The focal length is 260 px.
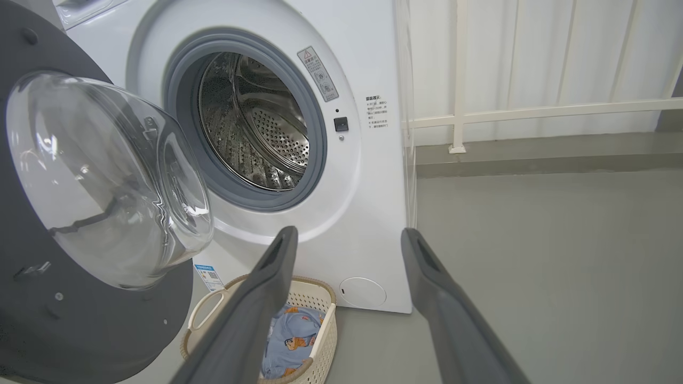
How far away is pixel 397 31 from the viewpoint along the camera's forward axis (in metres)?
0.322

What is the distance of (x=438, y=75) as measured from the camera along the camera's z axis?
1.090 m

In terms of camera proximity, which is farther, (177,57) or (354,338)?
(354,338)

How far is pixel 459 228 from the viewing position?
2.756 ft

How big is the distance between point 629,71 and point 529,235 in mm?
773

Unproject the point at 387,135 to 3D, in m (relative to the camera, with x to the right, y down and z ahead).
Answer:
(0.069, -0.081, 0.386)

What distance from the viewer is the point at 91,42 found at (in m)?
0.439

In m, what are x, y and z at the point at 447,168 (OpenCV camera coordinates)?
(0.466, -0.096, 1.135)

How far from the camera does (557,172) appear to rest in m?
1.037

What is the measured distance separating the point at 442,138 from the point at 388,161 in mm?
927

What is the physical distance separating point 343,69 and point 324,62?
0.037 meters

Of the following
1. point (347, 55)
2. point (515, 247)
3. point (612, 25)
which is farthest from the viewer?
point (612, 25)

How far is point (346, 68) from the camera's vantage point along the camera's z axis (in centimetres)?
35.6

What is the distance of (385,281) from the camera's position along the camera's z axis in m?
0.534

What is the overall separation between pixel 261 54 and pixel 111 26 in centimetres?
27.5

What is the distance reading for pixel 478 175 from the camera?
112.5 centimetres

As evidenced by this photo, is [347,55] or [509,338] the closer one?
[347,55]

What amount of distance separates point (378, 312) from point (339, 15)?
59.1 cm

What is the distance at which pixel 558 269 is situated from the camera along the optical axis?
0.627m

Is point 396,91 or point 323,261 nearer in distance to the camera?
point 396,91

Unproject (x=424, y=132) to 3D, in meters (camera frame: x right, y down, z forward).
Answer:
(0.395, -0.276, 1.226)

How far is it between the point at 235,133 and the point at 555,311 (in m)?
0.902

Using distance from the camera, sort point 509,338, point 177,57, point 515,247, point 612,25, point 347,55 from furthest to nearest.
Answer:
point 612,25
point 515,247
point 509,338
point 177,57
point 347,55
